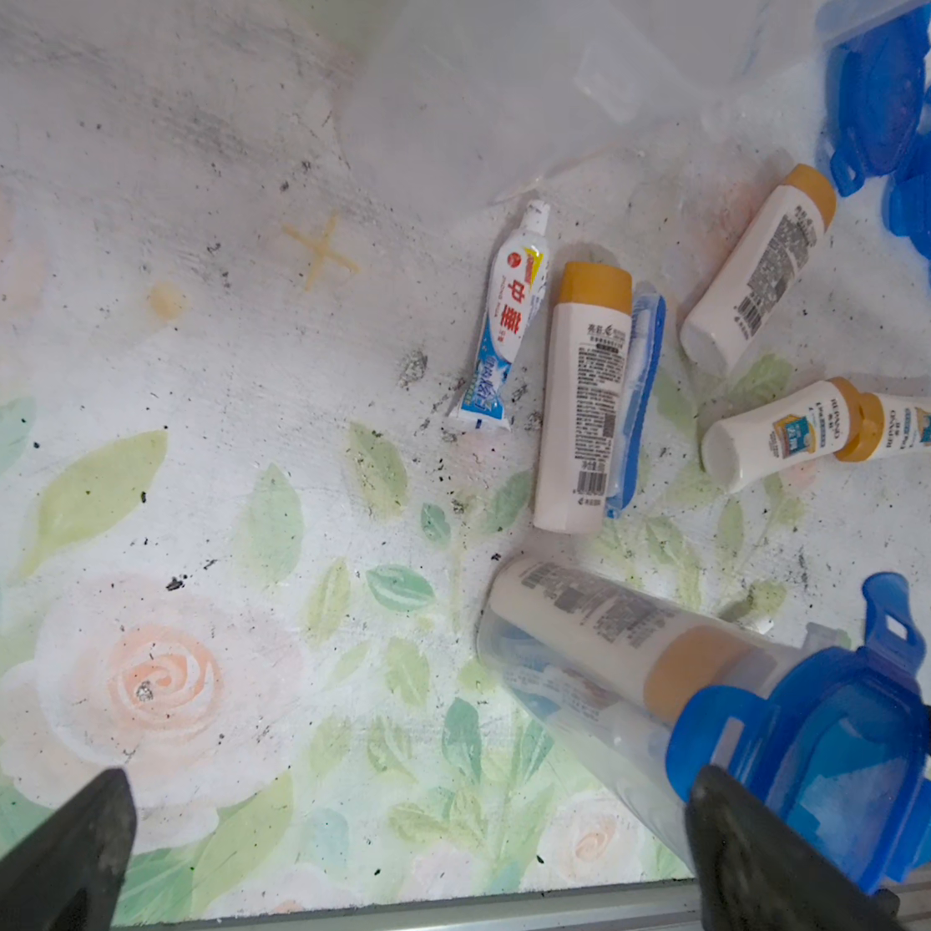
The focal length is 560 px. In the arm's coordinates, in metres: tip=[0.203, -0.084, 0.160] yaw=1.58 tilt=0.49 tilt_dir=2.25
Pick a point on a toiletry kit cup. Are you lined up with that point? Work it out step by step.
Toiletry kit cup: at (581, 659)
Where the gripper would land: (275, 553)
Gap right in the image ≈ 0.101 m
Gap up in the image ≈ -0.031 m
Image right, in the arm's axes = (cos(yaw), sin(yaw)) = (cos(1.58), sin(1.58)) = (-0.009, 1.000)
Image up, in the arm's axes = (-sin(yaw), cos(yaw)) = (-1.000, -0.009)
Move = gap right * image right + gap up * image up = 0.101 * (-0.009, 1.000) + (-0.031) * (-1.000, -0.009) = (0.030, 0.101) m
New position = tip + move = (0.203, -0.084) + (0.030, 0.101) = (0.233, 0.017) m
Distance to move = sqrt(0.030^2 + 0.101^2) = 0.105 m
Lined up (within 0.02 m)? 0.105 >= 0.02, so no
